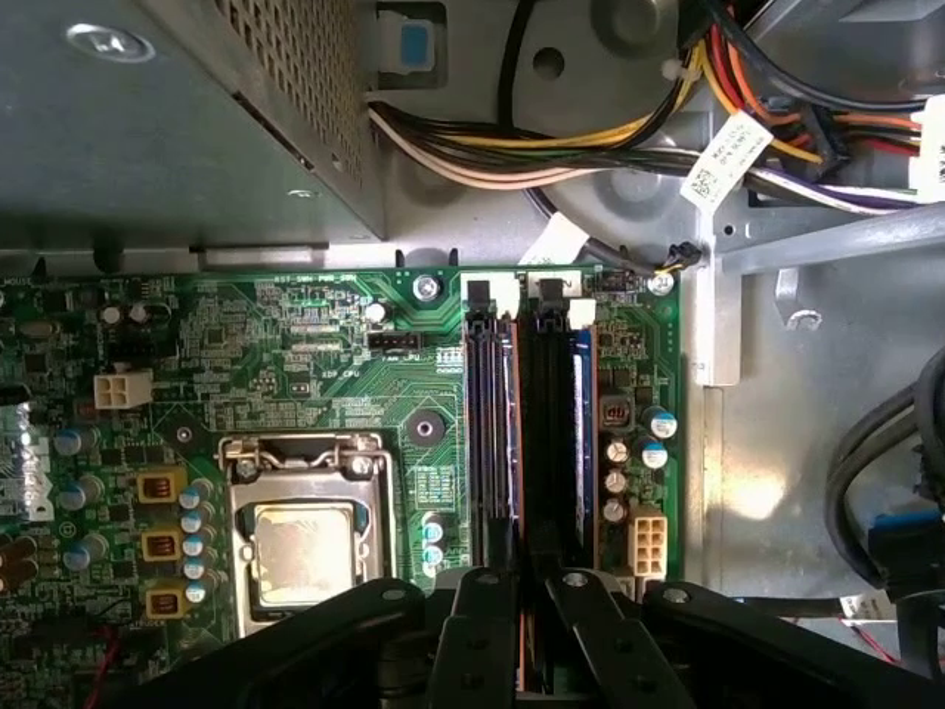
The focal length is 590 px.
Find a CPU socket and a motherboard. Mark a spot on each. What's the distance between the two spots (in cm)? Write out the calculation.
CPU socket: at (310, 494), depth ≈ 17.8 cm
Motherboard: at (234, 449), depth ≈ 17.6 cm
Gap in the image plane ≈ 2.7 cm
Depth gap = 17.8 − 17.6 = 0.2 cm
Total distance = √(gap in the image plane² + depth gap²) = √(2.7² + 0.2²) = 2.7 cm
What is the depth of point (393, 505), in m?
0.180
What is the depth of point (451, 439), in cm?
18.2
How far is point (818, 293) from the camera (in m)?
0.198
